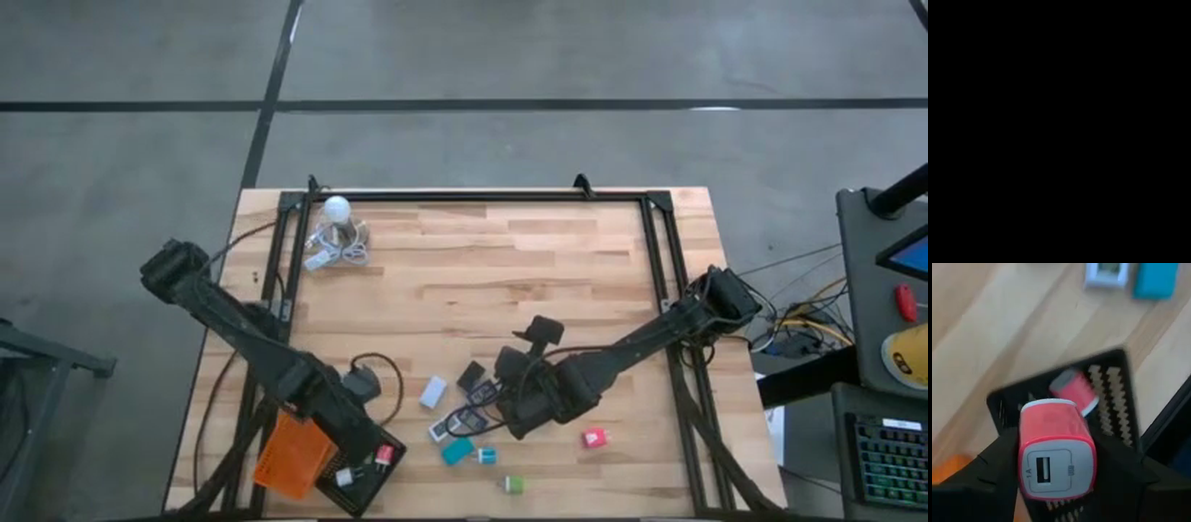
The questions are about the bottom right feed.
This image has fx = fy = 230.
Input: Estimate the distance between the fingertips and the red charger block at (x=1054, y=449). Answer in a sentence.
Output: The gap between the jaw tips and the red charger block at (x=1054, y=449) is about 2.8 centimetres.
